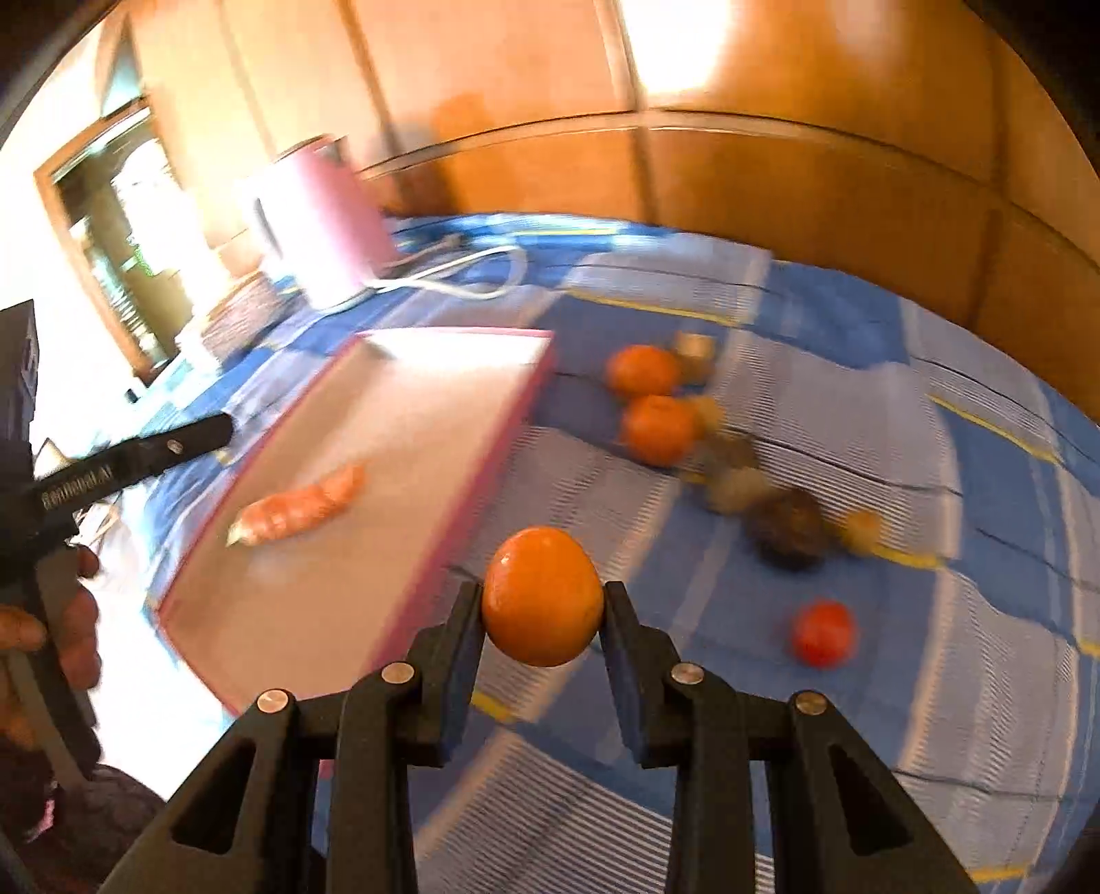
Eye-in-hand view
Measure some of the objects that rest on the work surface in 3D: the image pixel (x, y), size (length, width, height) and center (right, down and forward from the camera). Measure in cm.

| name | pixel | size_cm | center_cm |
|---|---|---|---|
| red tomato | [825, 633] | [2.9, 2.7, 1.9] | [11.7, 7.9, 14.0] |
| small yellow fruit | [861, 531] | [2.4, 1.8, 2.1] | [15.3, 4.1, 16.6] |

